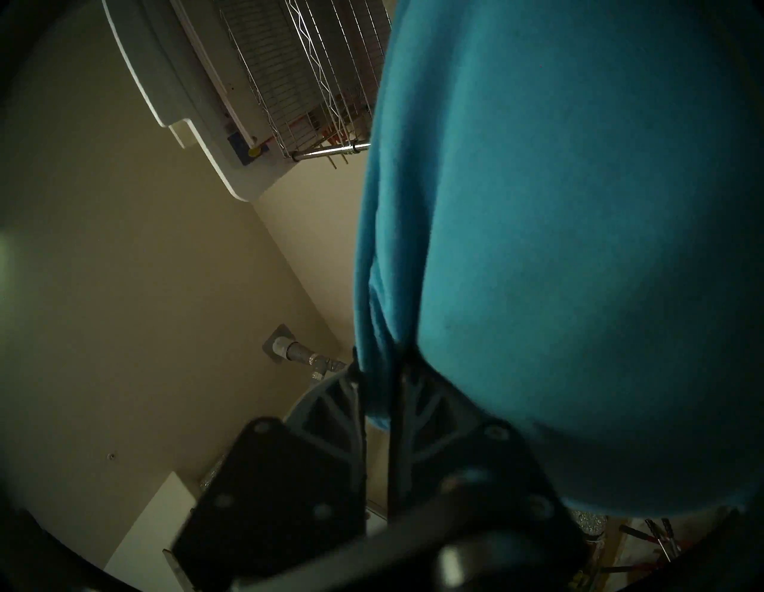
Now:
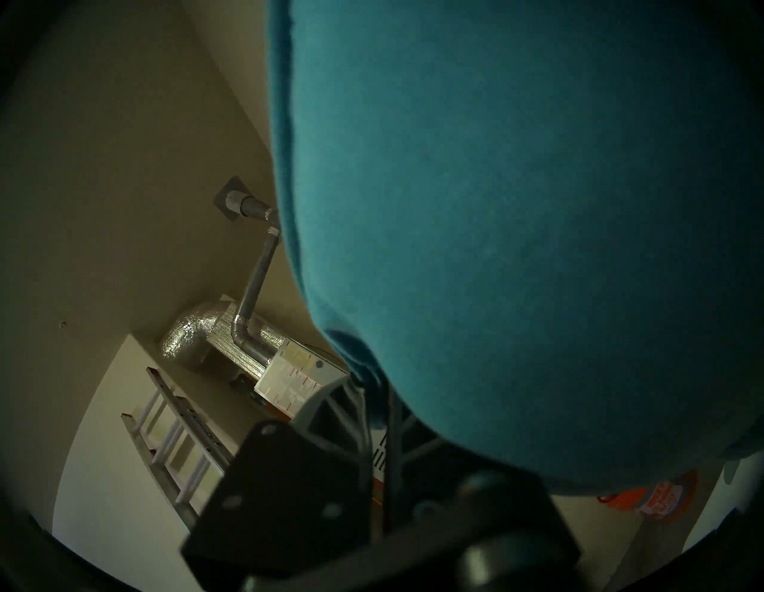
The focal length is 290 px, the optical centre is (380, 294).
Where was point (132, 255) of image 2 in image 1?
[184, 397]
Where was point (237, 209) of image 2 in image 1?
[282, 353]
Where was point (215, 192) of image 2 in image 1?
[264, 339]
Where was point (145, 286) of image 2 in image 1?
[192, 427]
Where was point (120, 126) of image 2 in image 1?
[184, 283]
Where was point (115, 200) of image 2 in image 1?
[174, 348]
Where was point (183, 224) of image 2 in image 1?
[234, 369]
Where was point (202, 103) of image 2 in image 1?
[257, 265]
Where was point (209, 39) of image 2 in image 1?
[263, 212]
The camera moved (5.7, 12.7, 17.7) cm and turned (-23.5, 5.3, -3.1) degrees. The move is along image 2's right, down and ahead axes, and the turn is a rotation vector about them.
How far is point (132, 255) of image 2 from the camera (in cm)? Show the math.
Match in image 1: (184, 397)
Lens distortion: too large to triangulate
Depth by eye ≈ 169.1 cm
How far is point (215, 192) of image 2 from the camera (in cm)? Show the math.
Match in image 1: (264, 339)
Lens distortion: too large to triangulate
Depth by eye ≈ 204.6 cm
